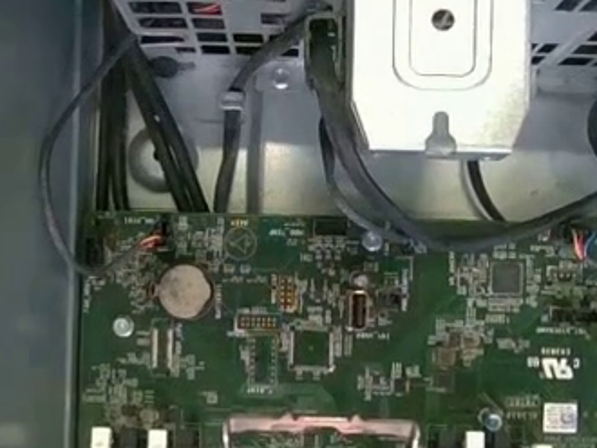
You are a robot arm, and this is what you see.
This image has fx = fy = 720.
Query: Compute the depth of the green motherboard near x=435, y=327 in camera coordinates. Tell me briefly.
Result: Estimated at 274 millimeters.
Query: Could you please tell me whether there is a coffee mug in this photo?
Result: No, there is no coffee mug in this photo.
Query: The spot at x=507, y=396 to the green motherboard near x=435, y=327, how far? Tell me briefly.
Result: That's roughly 38 millimeters.
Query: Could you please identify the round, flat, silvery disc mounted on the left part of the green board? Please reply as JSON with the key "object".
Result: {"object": "coin cell battery"}
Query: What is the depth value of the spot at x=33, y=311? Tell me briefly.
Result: Somewhere near 227 millimeters.
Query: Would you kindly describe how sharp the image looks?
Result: Slightly blurry and soft
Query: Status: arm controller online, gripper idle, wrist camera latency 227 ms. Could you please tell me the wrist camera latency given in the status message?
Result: The wrist camera latency is 227 ms.
